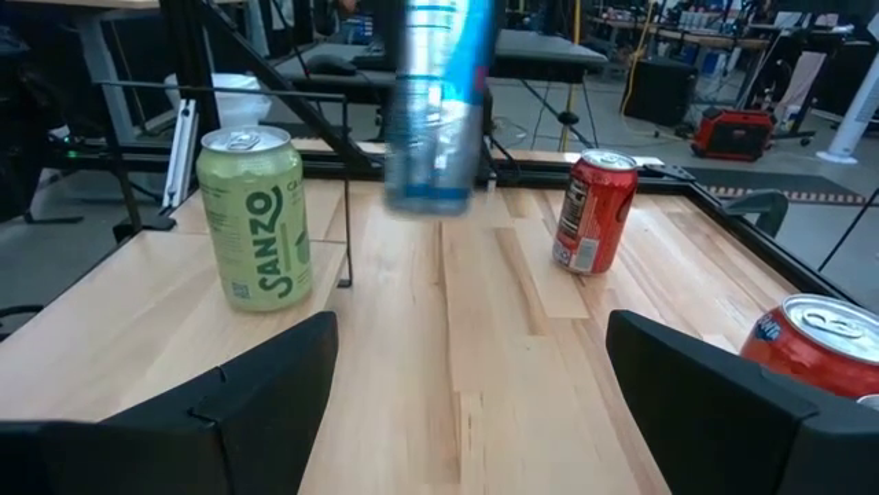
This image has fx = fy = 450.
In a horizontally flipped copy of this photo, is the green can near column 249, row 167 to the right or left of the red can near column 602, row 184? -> Right.
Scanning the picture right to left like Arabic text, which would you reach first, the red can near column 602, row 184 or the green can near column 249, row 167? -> The red can.
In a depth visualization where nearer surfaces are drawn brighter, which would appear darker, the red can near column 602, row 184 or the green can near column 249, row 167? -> The red can.
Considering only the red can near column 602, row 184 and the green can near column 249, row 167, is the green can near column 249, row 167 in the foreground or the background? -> The foreground.
